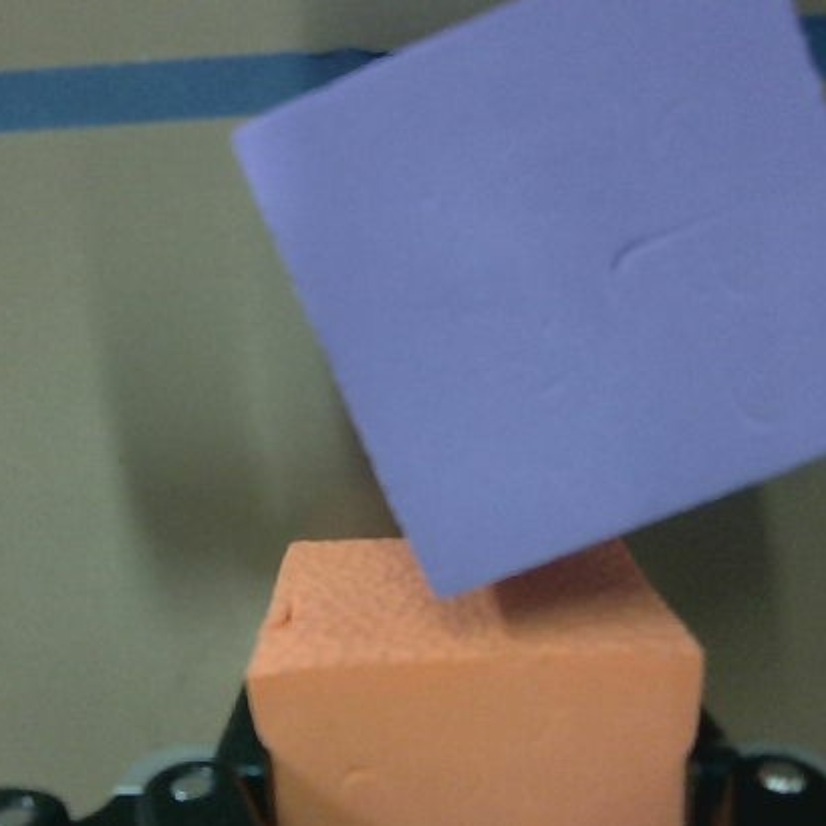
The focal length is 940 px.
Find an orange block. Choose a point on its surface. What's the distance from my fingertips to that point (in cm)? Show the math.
Where the fingertips would meet: at (460, 693), depth ≈ 15.9 cm
Orange block: at (478, 748), depth ≈ 11.6 cm
Forward = object depth - fingertip depth = 11.6 - 15.9 = -4.3 cm
Right of the fingertips ≈ -0.1 cm
Down from the fingertips ≈ -0.4 cm
Distance = √(forward² + right² + down²) = √((-4.3)² + (-0.1)² + (-0.4)²) = 4.3 cm
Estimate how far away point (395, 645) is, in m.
0.12
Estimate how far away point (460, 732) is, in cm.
11.5
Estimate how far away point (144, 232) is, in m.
0.16
